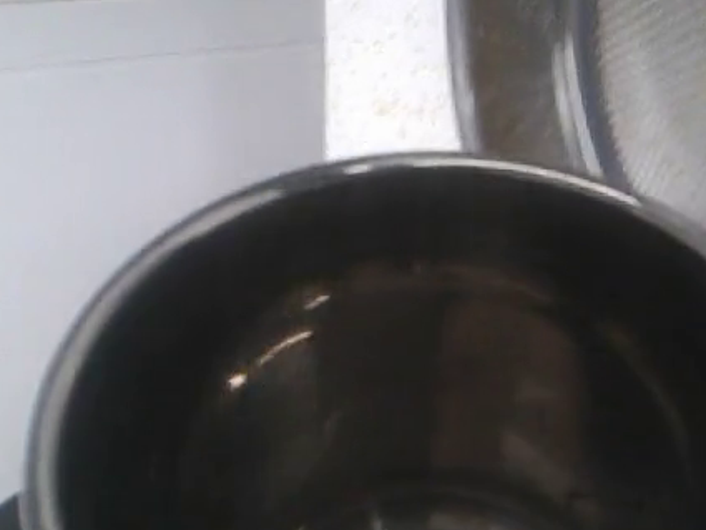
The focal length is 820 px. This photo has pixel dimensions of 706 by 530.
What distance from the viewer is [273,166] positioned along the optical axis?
881mm

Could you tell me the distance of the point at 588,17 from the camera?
0.226 metres

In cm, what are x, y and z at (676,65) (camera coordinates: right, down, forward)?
(8.5, -5.2, 20.8)

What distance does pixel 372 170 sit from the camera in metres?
0.101

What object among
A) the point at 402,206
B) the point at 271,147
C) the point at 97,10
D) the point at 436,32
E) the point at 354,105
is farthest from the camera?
the point at 271,147

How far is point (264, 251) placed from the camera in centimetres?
10.5

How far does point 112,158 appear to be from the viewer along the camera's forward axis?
2.592 ft

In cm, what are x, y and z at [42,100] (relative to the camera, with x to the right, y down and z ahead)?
(-27.0, -14.4, 73.9)

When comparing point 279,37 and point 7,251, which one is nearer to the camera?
point 7,251

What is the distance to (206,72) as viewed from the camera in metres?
0.806

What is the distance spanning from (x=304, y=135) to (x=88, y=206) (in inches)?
9.11

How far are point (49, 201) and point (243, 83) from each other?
215mm

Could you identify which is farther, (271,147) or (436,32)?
(271,147)

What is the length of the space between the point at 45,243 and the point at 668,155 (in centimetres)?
68.2

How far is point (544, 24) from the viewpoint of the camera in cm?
22.3

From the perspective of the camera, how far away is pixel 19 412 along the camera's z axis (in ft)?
2.730

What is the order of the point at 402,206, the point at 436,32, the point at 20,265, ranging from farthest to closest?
the point at 20,265
the point at 436,32
the point at 402,206

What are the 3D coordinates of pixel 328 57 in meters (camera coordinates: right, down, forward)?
(-0.012, -0.099, 0.390)

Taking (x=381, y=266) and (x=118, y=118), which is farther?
(x=118, y=118)

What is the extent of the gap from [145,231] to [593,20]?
2.186 ft

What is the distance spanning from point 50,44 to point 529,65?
1.985 ft

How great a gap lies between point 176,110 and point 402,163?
73.8 cm

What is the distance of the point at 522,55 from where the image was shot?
0.221 metres
